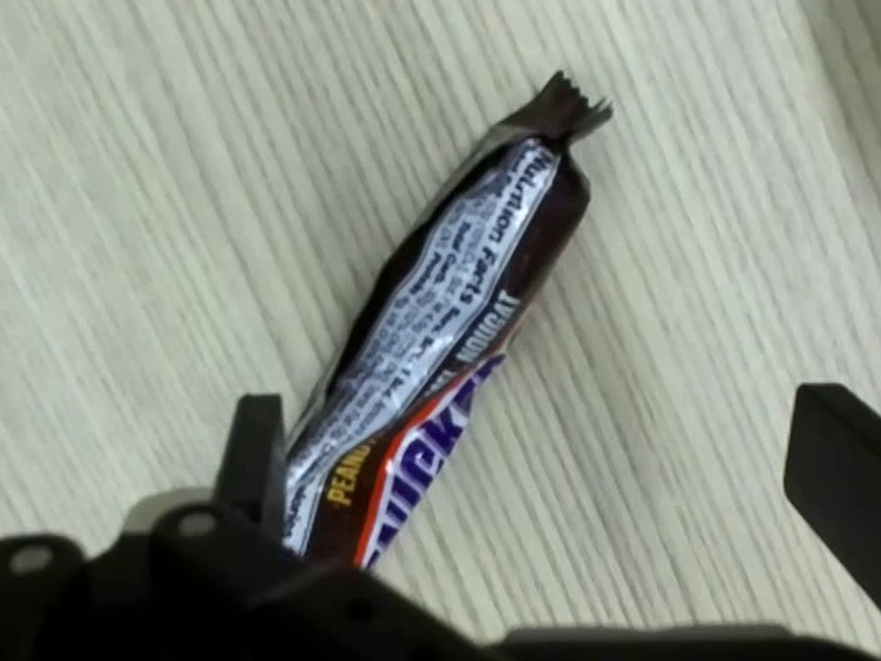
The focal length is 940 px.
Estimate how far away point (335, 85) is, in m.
0.203
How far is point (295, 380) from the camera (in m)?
0.218
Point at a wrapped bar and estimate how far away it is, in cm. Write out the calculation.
Position in the image: (436, 345)
Endpoints: (374, 282), (503, 355)
Span in pixels = sqrt((503 - 374)^2 + (355 - 282)^2) = 148 px
Real span ≈ 3.0 cm
Depth = focal length * real span / span in pixels = 940 * 3.0 / 148 = 19.1 cm
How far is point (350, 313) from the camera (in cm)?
21.4
